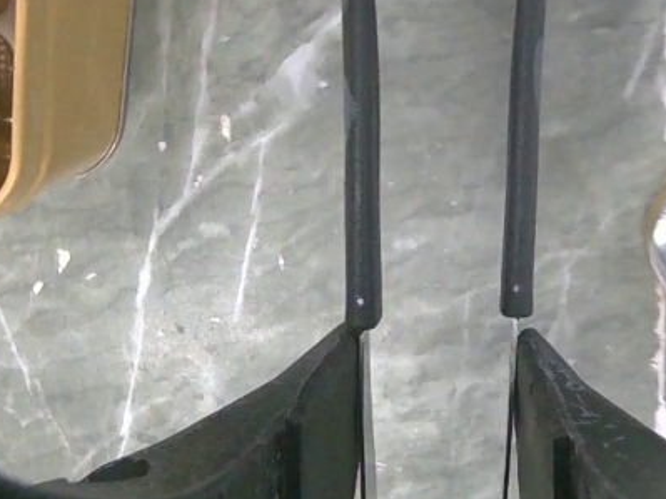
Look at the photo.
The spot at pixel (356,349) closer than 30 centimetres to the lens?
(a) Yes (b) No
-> (a) Yes
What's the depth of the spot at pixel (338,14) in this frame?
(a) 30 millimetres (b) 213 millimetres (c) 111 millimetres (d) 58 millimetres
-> (b) 213 millimetres
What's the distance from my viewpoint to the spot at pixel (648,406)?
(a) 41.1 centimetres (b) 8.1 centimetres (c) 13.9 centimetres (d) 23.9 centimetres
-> (d) 23.9 centimetres
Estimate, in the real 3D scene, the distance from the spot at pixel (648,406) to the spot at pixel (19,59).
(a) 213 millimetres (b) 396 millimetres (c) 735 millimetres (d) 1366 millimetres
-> (a) 213 millimetres
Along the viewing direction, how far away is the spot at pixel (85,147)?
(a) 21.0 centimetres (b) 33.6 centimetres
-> (a) 21.0 centimetres
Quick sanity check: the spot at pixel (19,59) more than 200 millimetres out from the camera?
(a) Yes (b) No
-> (b) No
